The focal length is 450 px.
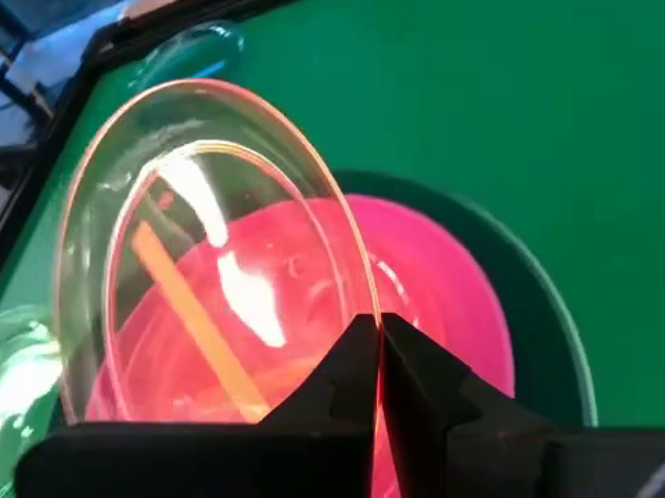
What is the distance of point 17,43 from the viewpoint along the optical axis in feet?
10.607

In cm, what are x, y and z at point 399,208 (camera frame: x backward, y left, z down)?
(-22.3, -3.3, -2.0)

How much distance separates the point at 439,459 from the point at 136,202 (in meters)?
0.138

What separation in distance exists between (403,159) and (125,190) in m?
0.189

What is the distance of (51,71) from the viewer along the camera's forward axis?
3.023 m

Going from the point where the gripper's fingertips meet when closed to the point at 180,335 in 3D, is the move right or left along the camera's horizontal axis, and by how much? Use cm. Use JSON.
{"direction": "left", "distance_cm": 6.2}

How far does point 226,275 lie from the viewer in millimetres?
152

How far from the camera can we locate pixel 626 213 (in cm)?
22.5

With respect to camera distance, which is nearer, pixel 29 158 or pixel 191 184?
pixel 191 184

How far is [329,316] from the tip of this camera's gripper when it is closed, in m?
0.034

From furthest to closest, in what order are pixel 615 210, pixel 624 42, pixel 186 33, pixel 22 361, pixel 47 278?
pixel 186 33
pixel 47 278
pixel 22 361
pixel 624 42
pixel 615 210

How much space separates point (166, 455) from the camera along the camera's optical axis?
0.115 feet

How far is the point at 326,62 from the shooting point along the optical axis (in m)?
0.390

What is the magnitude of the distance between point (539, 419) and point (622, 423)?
159 mm

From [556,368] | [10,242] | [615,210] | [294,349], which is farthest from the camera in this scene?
[10,242]

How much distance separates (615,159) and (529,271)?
0.351 ft

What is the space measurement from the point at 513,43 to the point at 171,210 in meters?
0.277

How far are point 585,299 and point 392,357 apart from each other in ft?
0.548

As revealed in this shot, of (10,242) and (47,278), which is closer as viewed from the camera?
(47,278)

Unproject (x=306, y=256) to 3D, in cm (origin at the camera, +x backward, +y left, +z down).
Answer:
(-14.5, 0.8, 0.3)

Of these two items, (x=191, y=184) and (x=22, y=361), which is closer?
(x=191, y=184)

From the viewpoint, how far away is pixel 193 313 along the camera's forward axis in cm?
15.3

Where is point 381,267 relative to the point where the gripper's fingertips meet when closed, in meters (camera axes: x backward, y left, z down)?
(-0.095, -0.012, -0.012)

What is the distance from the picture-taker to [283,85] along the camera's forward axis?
39.7cm

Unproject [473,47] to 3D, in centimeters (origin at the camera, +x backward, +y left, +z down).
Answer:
(-33.0, -10.3, -14.8)

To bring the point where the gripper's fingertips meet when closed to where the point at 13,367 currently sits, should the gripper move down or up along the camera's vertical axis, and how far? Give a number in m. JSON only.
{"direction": "down", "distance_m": 0.071}

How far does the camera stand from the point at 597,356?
0.197m
